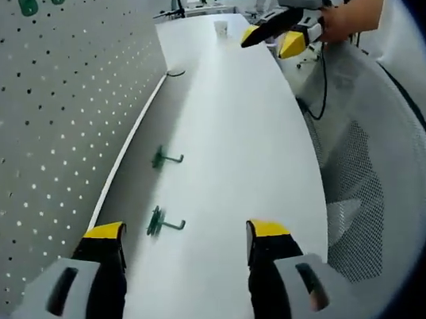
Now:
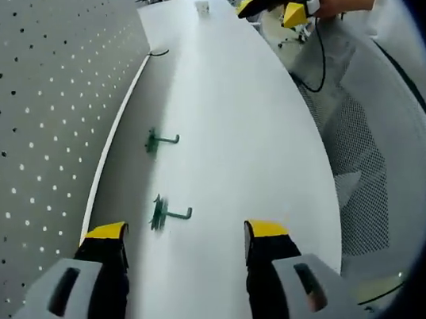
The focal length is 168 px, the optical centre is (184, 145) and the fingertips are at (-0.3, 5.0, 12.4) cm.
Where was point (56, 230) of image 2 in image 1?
[60, 239]
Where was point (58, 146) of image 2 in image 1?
[75, 155]
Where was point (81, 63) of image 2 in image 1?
[100, 83]
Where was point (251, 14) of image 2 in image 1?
[254, 43]
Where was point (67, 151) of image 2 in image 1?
[82, 160]
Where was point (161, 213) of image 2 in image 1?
[158, 222]
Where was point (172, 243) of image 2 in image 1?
[165, 249]
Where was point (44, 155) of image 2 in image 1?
[63, 160]
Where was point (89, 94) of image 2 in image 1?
[106, 112]
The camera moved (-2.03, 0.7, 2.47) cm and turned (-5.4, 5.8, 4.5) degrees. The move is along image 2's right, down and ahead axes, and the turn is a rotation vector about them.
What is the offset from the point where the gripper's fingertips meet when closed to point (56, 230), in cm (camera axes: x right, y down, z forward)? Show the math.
Match in image 1: (60, 239)
Lens distortion: too large to triangulate
Depth by eye ≈ 13.7 cm
Right of the camera ≈ -15.3 cm
Down from the camera ≈ 10.2 cm
From the fingertips = (right, down, depth) - fingertips = (-15.3, 10.2, 13.7) - (-0.3, 5.0, 12.4) = (-15.0, 5.2, 1.3) cm
Between the fingers? no
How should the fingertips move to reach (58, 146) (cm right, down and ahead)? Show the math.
Match in image 1: (75, 155)
Lens distortion: too large to triangulate
Depth by eye ≈ 15.9 cm
Right of the camera ≈ -15.1 cm
Down from the camera ≈ 0.1 cm
From the fingertips = (right, down, depth) - fingertips = (-15.1, 0.1, 15.9) - (-0.3, 5.0, 12.4) = (-14.8, -4.9, 3.5) cm
Between the fingers? no
